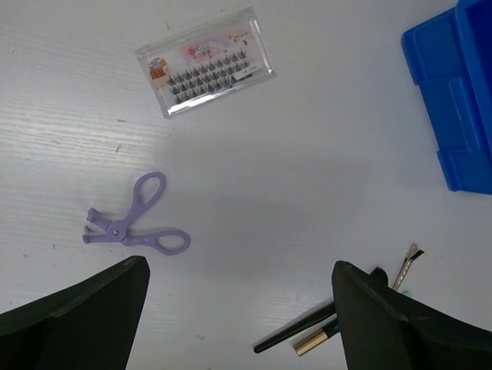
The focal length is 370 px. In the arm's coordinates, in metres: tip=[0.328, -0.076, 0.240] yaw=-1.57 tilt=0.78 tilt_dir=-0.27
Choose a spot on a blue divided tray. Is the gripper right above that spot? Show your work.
Blue divided tray: at (482, 100)
Going straight down, the gripper lands at: (190, 211)
Gap right in the picture ≈ 0.256 m
Gap up in the picture ≈ 0.104 m
Picture right, in the arm's axes = (cos(yaw), sin(yaw)) = (cos(-1.57), sin(-1.57)) = (0.001, -1.000)
Picture up, in the arm's axes = (-sin(yaw), cos(yaw)) = (1.000, 0.001)
Move = gap right × picture right + gap up × picture up = 0.256 × (0.001, -1.000) + 0.104 × (1.000, 0.001) = (0.104, -0.256) m
Target = tip + move = (0.328, -0.076) + (0.104, -0.256) = (0.432, -0.332) m
Distance to move = √(0.104² + (-0.256)²) = 0.276 m
Lined up (within 0.02 m)? 0.276 ≥ 0.02, so no
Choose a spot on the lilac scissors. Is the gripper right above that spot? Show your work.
Lilac scissors: at (117, 229)
Going straight down, the gripper lands at: (190, 211)
Gap right in the picture ≈ -0.071 m
Gap up in the picture ≈ -0.016 m
Picture right, in the arm's axes = (cos(yaw), sin(yaw)) = (cos(-1.57), sin(-1.57)) = (0.001, -1.000)
Picture up, in the arm's axes = (-sin(yaw), cos(yaw)) = (1.000, 0.001)
Move = gap right × picture right + gap up × picture up = -0.071 × (0.001, -1.000) + (-0.016) × (1.000, 0.001) = (-0.016, 0.071) m
Target = tip + move = (0.328, -0.076) + (-0.016, 0.071) = (0.312, -0.005) m
Distance to move = √((-0.016)² + 0.071²) = 0.073 m
Lined up (within 0.02 m)? 0.073 ≥ 0.02, so no
